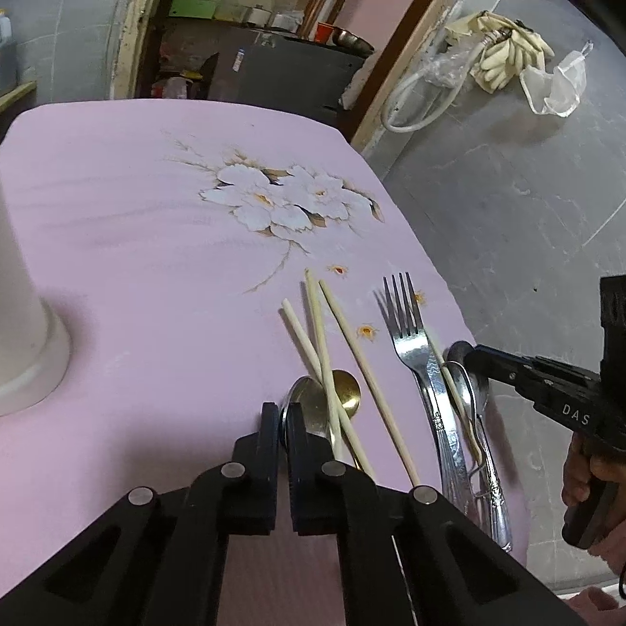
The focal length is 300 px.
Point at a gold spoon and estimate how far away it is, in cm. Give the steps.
Location: (347, 393)
Opposite edges: (341, 369), (355, 412)
Size in pixels = √((355 - 341)² + (412 - 369)²) = 45 px
Real size ≈ 2.5 cm
Depth = focal length × real size / size in pixels = 300 × 2.5 / 45 = 16.7 cm
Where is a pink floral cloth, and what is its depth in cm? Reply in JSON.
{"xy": [188, 216], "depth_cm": 19.3}
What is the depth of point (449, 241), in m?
0.67
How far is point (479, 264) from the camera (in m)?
0.59
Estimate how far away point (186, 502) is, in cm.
6.2
